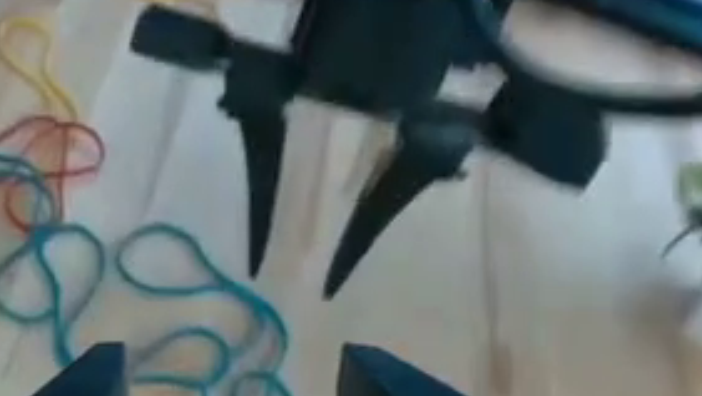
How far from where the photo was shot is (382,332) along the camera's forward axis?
41.0cm

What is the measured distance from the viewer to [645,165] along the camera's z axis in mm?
596

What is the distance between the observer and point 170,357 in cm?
34.8

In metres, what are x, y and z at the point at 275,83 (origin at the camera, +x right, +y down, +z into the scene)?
(-0.030, -0.044, 0.320)

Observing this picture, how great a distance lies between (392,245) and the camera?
45.1 cm

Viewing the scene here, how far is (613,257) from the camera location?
0.520 m

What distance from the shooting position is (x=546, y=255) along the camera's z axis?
0.497 meters

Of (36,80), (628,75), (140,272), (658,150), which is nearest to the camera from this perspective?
(140,272)

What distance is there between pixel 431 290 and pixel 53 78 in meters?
0.231

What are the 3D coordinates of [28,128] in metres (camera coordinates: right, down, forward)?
(-0.163, -0.036, 0.394)

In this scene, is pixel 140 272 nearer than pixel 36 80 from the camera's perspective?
Yes

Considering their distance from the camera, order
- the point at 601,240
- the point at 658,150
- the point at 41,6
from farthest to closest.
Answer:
1. the point at 658,150
2. the point at 601,240
3. the point at 41,6

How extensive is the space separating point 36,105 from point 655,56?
497 mm

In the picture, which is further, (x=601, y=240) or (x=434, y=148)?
(x=601, y=240)

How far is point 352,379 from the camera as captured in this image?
0.101 m

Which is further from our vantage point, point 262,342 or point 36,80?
point 36,80

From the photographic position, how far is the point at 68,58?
43.8 cm

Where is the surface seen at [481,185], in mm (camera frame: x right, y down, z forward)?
(74, -7, 514)

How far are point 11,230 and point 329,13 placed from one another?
0.174m

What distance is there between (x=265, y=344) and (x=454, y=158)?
0.122 m

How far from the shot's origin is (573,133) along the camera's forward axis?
12.66 inches

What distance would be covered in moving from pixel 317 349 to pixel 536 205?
19.6 centimetres

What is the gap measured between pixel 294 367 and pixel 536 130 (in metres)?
0.147
